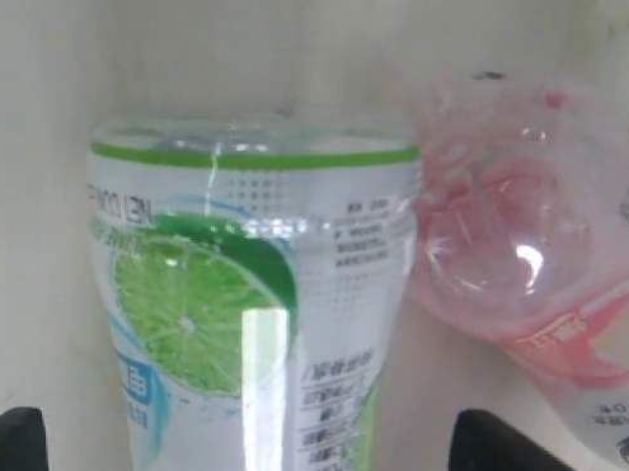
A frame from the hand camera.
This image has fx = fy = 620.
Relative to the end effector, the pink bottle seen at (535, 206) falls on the right.
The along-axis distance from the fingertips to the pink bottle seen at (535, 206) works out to 4.1 centimetres.
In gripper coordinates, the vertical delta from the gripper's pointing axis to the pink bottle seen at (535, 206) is 3.7 centimetres up.
